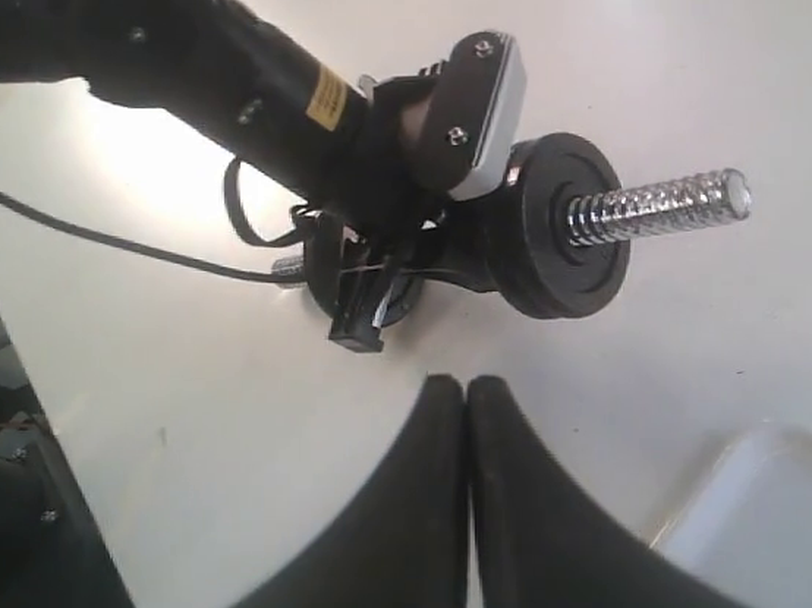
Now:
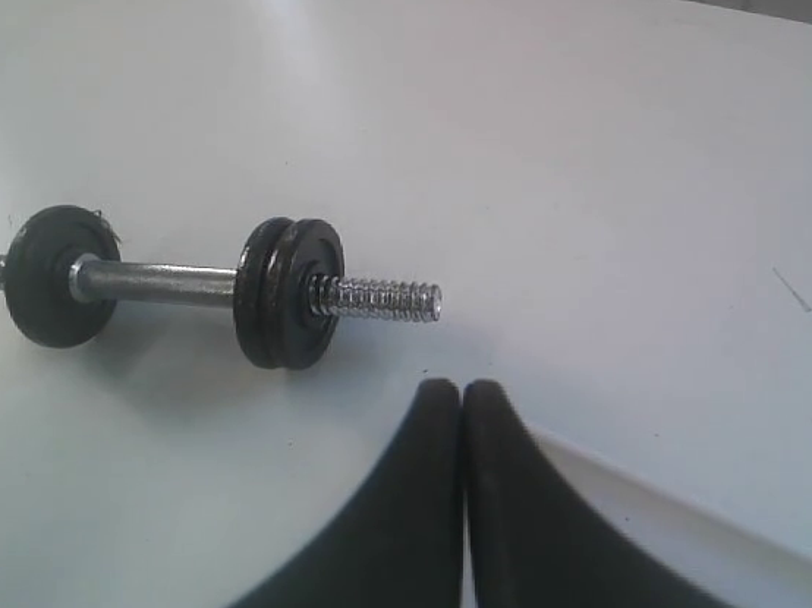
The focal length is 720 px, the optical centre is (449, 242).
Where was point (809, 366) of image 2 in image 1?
out of view
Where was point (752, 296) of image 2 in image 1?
out of view
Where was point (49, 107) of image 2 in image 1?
[357, 53]
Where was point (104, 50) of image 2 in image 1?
out of view
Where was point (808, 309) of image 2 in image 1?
out of view
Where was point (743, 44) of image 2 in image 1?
out of view
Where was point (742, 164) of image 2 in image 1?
out of view
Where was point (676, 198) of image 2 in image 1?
out of view
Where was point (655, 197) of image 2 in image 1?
out of view
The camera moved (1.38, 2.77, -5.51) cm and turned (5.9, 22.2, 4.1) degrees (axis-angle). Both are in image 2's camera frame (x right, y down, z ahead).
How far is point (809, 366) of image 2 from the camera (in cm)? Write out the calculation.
Same point in image 1: out of view, so can't triangulate
Depth ≈ 42.9 cm
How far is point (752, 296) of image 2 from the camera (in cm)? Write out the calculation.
Same point in image 1: out of view, so can't triangulate
Depth ≈ 46.3 cm
